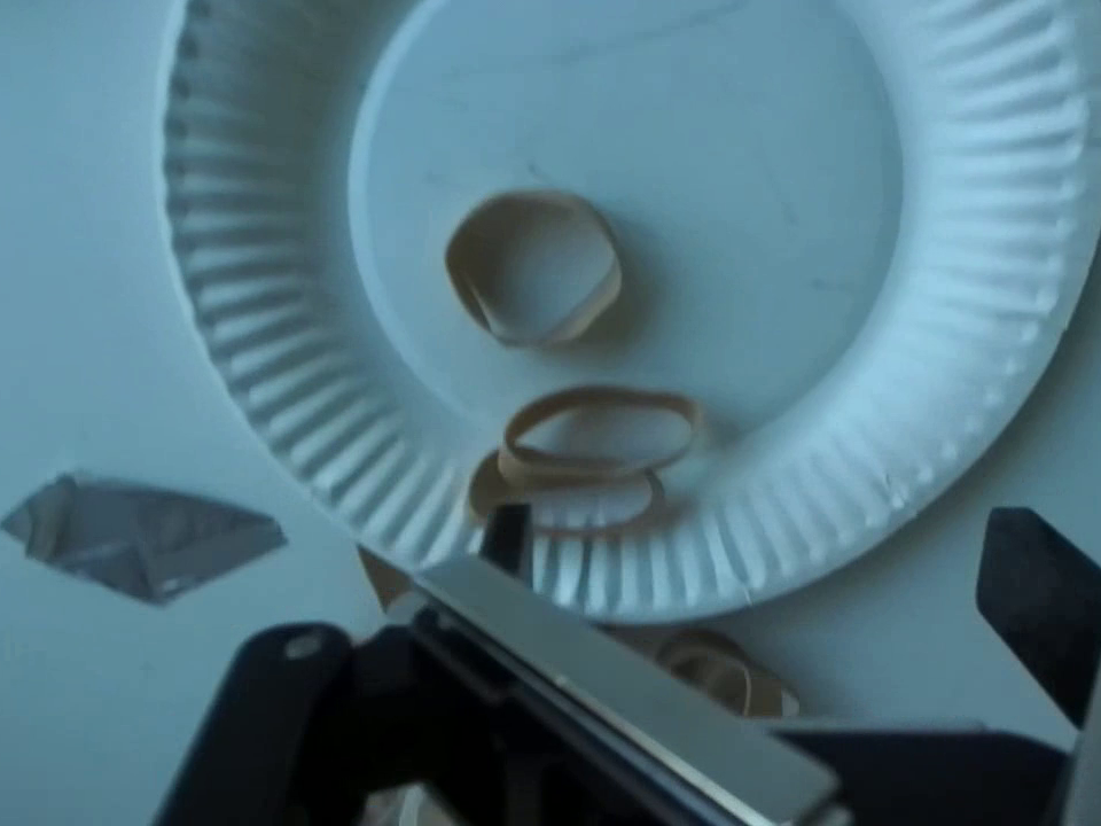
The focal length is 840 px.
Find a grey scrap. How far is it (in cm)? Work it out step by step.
Location: (146, 537)
Opposite edges: (4, 516), (247, 564)
Span in the image = √((247 − 4)² + (564 − 516)²) = 248 px
Real span ≈ 6.7 cm
Distance from the camera = focal length × real span ÷ span in the image = 840 × 6.7 ÷ 248 = 22.7 cm
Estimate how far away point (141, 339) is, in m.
0.22
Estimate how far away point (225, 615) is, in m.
0.25
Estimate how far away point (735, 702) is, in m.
0.24
